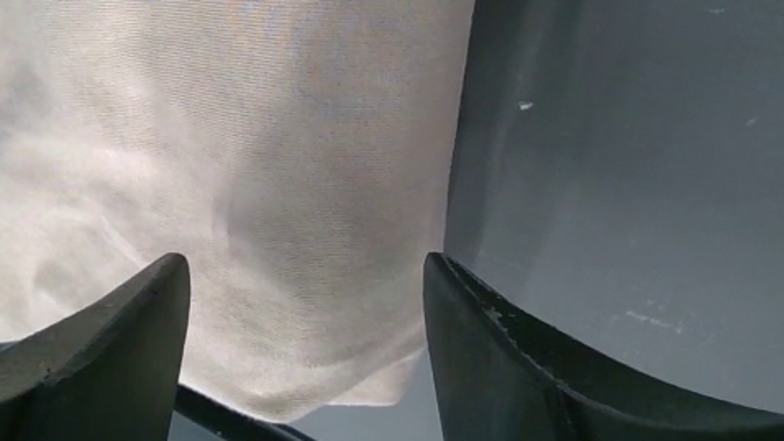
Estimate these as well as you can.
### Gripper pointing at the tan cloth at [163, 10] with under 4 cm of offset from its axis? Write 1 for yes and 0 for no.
0

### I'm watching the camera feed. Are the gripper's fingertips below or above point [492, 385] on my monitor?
above

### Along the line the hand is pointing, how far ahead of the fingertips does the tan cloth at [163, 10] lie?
about 0.041 m

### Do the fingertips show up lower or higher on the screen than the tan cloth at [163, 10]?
lower

